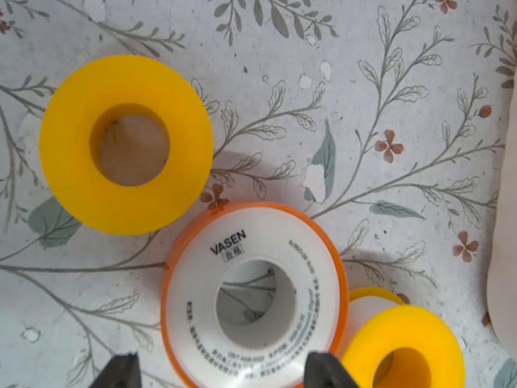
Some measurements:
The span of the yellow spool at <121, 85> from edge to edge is 57 millimeters.
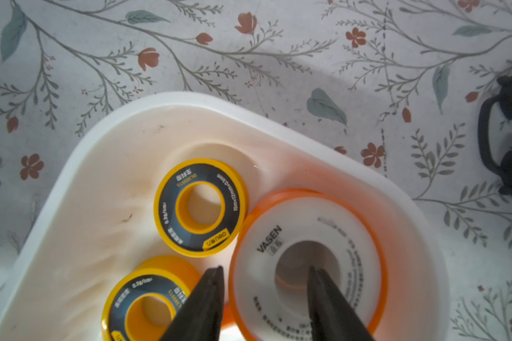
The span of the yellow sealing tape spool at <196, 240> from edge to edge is 55 millimeters.
